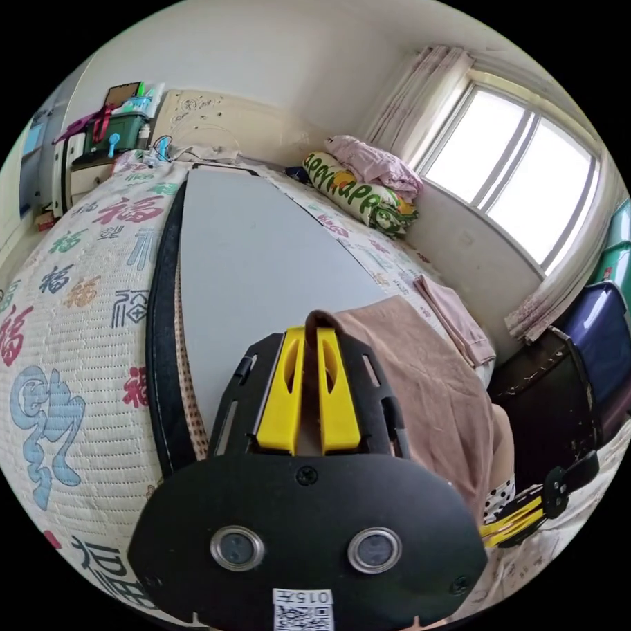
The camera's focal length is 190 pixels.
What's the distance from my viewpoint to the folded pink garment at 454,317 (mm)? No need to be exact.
About 737 mm.
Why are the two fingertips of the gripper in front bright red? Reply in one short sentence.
They are actually yellow, not red.
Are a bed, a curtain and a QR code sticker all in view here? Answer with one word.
Yes
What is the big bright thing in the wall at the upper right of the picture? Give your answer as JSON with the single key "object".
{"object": "window"}
